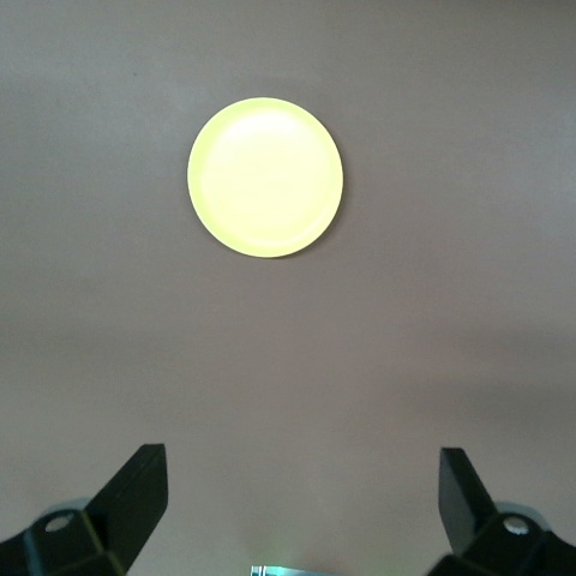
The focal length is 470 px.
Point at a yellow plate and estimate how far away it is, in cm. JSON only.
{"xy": [265, 177], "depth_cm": 56.5}
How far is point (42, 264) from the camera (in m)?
0.60
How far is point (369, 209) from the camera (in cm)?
57.2
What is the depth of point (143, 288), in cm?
60.1
